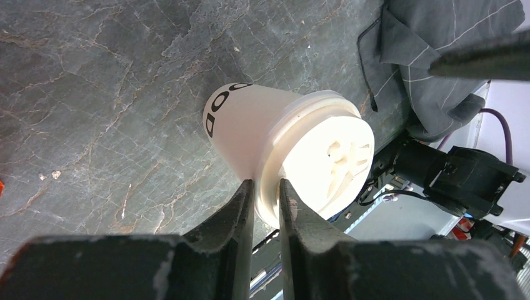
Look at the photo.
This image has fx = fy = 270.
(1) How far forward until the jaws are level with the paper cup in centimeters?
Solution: Approximately 1.2 cm
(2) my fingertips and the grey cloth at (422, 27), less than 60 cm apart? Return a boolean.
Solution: True
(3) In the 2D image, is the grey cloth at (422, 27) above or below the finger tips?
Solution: Above
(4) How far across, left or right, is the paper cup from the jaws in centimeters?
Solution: 0.9 cm right
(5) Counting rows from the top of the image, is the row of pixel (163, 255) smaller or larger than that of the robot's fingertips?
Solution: Larger
